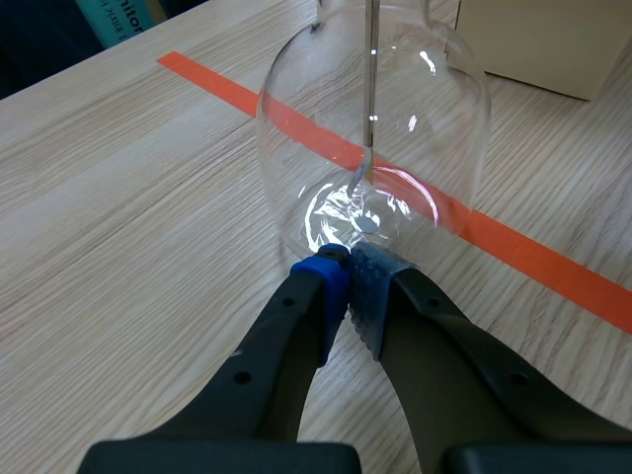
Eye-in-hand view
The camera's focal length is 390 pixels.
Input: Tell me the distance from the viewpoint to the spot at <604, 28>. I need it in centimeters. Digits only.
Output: 20.6
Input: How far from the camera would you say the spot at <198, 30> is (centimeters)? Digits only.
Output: 35.0
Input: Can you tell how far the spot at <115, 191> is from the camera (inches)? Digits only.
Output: 9.1
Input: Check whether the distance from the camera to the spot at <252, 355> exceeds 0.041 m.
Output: yep
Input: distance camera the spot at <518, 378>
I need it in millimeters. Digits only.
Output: 67
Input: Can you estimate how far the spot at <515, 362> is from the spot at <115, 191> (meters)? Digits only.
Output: 0.234
